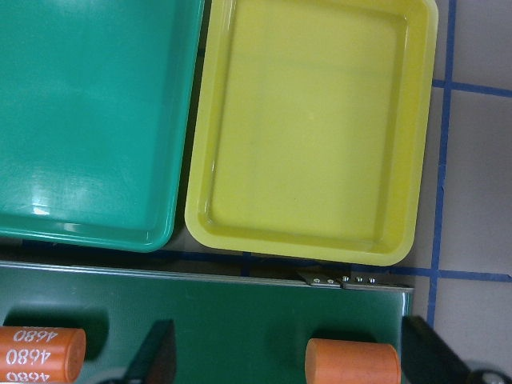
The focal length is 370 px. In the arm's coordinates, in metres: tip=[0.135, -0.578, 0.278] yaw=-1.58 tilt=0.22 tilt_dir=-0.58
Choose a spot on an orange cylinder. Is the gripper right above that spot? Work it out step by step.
Orange cylinder: pixel (36, 355)
Where the gripper would land: (241, 259)
Offset right in the picture ≈ -0.188 m
Offset up in the picture ≈ -0.069 m
Picture right, in the arm's axes = (cos(yaw), sin(yaw)) = (cos(-1.58), sin(-1.58)) = (-0.009, -1.000)
Picture up, in the arm's axes = (-sin(yaw), cos(yaw)) = (1.000, -0.009)
Move = offset right × picture right + offset up × picture up = -0.188 × (-0.009, -1.000) + (-0.069) × (1.000, -0.009) = (-0.067, 0.189) m
New position = tip + move = (0.135, -0.578) + (-0.067, 0.189) = (0.068, -0.389) m
Distance to move = √((-0.067)² + 0.189²) = 0.201 m
Lined up (within 0.02 m)? 0.201 ≥ 0.02, so no
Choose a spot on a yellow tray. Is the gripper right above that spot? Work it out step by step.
Yellow tray: pixel (312, 126)
Where the gripper would land: (241, 259)
Offset right in the picture ≈ 0.089 m
Offset up in the picture ≈ 0.156 m
Picture right, in the arm's axes = (cos(yaw), sin(yaw)) = (cos(-1.58), sin(-1.58)) = (-0.009, -1.000)
Picture up, in the arm's axes = (-sin(yaw), cos(yaw)) = (1.000, -0.009)
Move = offset right × picture right + offset up × picture up = 0.089 × (-0.009, -1.000) + 0.156 × (1.000, -0.009) = (0.155, -0.090) m
New position = tip + move = (0.135, -0.578) + (0.155, -0.090) = (0.290, -0.668) m
Distance to move = √(0.155² + (-0.090)²) = 0.179 m
Lined up (within 0.02 m)? 0.179 ≥ 0.02, so no
